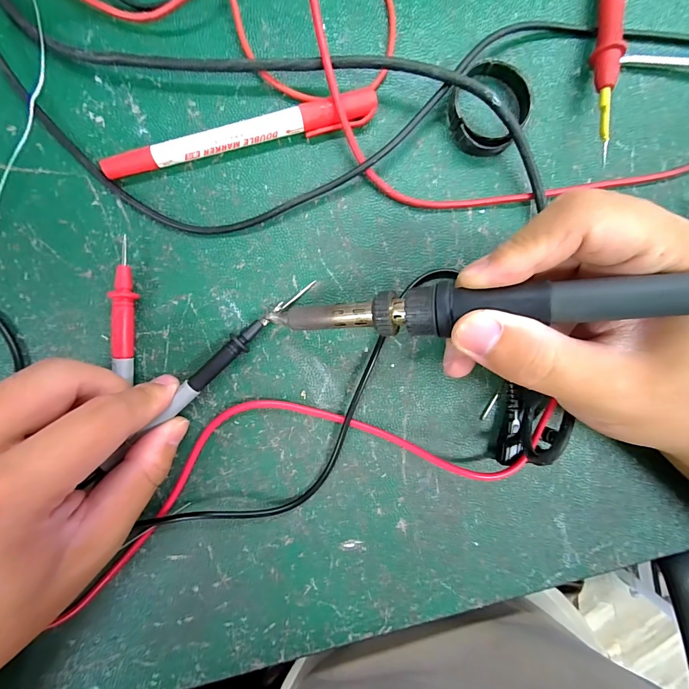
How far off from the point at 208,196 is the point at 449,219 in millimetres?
129

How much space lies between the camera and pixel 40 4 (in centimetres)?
16.6

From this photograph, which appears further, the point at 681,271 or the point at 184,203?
the point at 184,203

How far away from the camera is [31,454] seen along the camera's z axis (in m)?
0.113

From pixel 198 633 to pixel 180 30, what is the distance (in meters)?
0.317

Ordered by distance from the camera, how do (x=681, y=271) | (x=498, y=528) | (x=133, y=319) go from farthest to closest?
(x=498, y=528) → (x=133, y=319) → (x=681, y=271)

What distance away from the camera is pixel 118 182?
0.175 meters

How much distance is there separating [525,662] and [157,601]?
24.1cm

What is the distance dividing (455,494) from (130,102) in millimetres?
270

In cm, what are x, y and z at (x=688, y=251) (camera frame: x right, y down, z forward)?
(11.0, -3.0, 11.0)

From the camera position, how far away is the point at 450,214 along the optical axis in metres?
0.190

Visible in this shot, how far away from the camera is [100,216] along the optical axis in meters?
0.176

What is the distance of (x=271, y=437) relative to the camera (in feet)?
0.614

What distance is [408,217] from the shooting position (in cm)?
18.9

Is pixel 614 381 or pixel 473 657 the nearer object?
pixel 614 381

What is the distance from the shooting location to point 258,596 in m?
0.190

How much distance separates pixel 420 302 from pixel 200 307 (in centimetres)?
11.5

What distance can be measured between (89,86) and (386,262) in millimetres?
174

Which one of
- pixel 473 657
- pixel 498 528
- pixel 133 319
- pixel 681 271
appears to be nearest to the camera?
pixel 681 271

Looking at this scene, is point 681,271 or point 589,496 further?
point 589,496

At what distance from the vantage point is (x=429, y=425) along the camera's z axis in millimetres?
194

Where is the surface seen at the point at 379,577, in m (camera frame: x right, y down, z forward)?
(0.020, 0.131, 0.194)

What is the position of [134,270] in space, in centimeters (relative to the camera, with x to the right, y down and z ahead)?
(-10.7, -3.8, 17.7)
